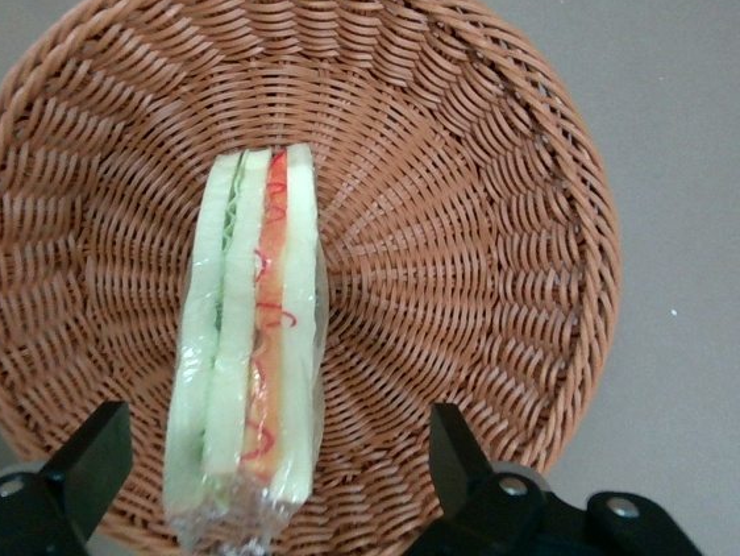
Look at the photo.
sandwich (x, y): (249, 345)
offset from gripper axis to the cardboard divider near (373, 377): No cardboard divider visible
